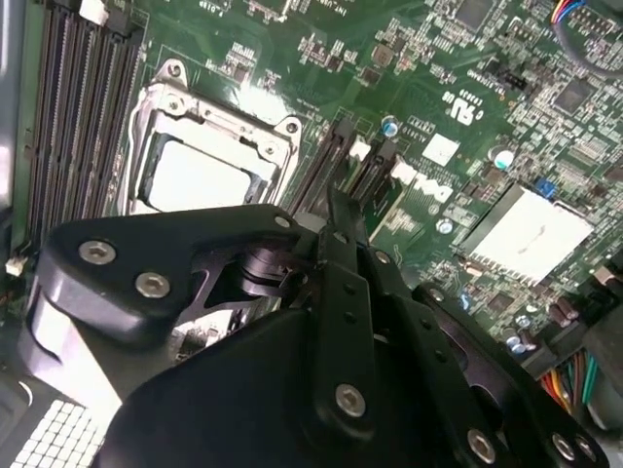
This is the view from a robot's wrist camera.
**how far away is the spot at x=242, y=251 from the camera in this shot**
4.2 inches

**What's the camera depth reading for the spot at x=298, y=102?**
6.7 inches

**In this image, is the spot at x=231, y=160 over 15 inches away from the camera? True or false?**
false

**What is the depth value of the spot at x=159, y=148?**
7.1 inches

